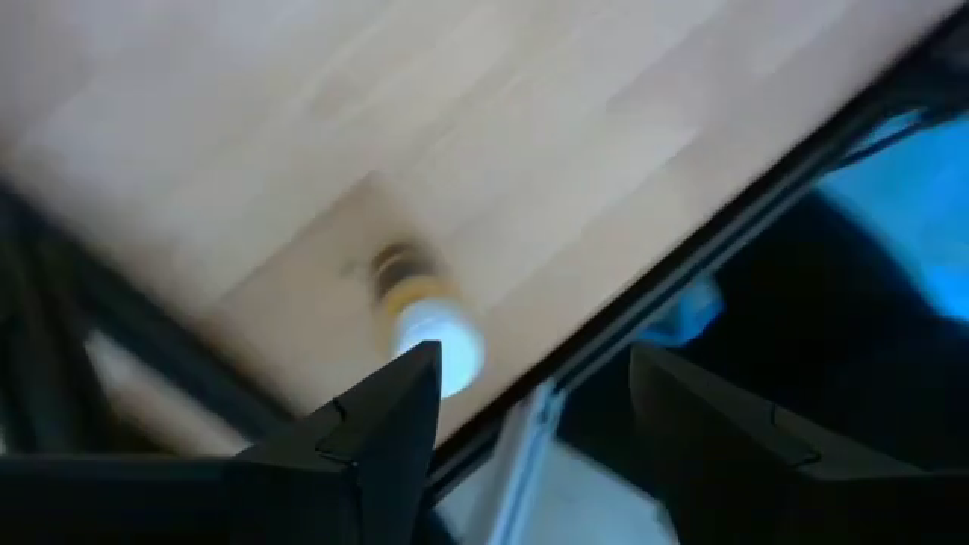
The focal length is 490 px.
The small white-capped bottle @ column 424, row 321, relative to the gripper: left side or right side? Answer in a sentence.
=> Pretty sure it's left.
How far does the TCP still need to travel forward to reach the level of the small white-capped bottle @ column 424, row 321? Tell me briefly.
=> 1.8in from the fingertips.
